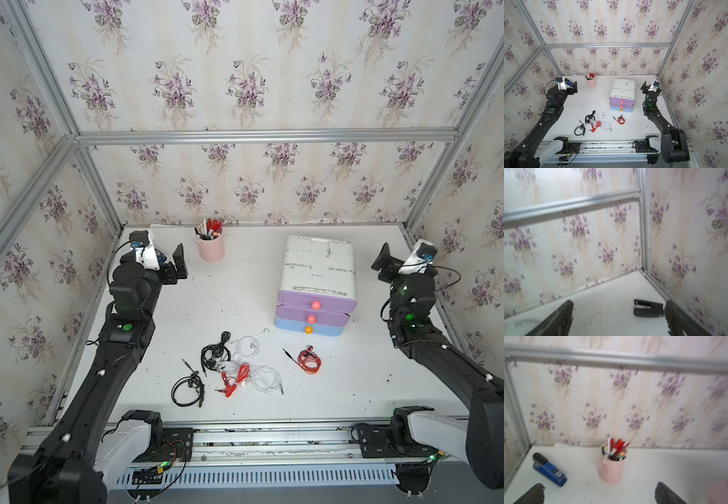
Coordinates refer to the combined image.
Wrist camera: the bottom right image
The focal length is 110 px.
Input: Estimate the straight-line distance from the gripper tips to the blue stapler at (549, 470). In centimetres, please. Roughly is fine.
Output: My estimate: 37 centimetres.
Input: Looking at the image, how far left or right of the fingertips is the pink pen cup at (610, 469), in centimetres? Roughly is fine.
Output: 4 centimetres right, roughly.
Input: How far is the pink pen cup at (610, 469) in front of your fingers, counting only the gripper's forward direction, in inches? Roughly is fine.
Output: Approx. 8 inches.
